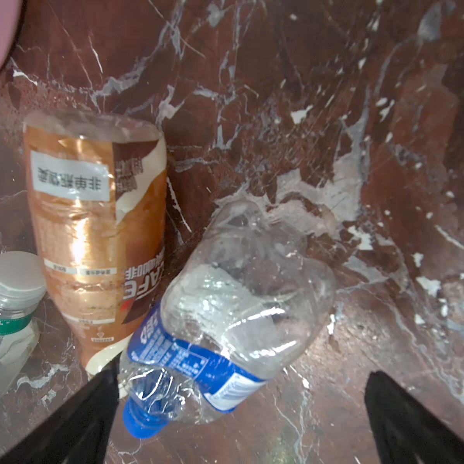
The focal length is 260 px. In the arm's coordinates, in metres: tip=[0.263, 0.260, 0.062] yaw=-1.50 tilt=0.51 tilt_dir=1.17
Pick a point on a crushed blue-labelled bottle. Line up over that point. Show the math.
Crushed blue-labelled bottle: pixel (225, 321)
Going straight down, the gripper lands at: (245, 366)
Offset right in the picture ≈ -0.006 m
Offset up in the picture ≈ 0.020 m
Picture right, in the arm's axes = (cos(yaw), sin(yaw)) = (cos(-1.50), sin(-1.50)) = (0.071, -0.997)
Picture up, in the arm's axes = (-sin(yaw), cos(yaw)) = (0.997, 0.071)
Move = offset right · picture right + offset up · picture up = -0.006 · (0.071, -0.997) + 0.020 · (0.997, 0.071) = (0.020, 0.007) m
New position = tip + move = (0.263, 0.260) + (0.020, 0.007) = (0.283, 0.267) m
Length of the move = √(0.020² + 0.007²) = 0.021 m
Already lined up (within 0.02 m)? 0.021 ≥ 0.02, so no
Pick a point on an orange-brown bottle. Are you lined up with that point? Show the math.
Orange-brown bottle: pixel (98, 240)
Going straight down, the gripper lands at: (245, 366)
Offset right in the picture ≈ -0.059 m
Offset up in the picture ≈ 0.044 m
Picture right, in the arm's axes = (cos(yaw), sin(yaw)) = (cos(-1.50), sin(-1.50)) = (0.071, -0.997)
Picture up, in the arm's axes = (-sin(yaw), cos(yaw)) = (0.997, 0.071)
Move = offset right · picture right + offset up · picture up = -0.059 · (0.071, -0.997) + 0.044 · (0.997, 0.071) = (0.040, 0.062) m
New position = tip + move = (0.263, 0.260) + (0.040, 0.062) = (0.303, 0.322) m
Length of the move = √(0.040² + 0.062²) = 0.074 m
Lined up (within 0.02 m)? 0.074 ≥ 0.02, so no
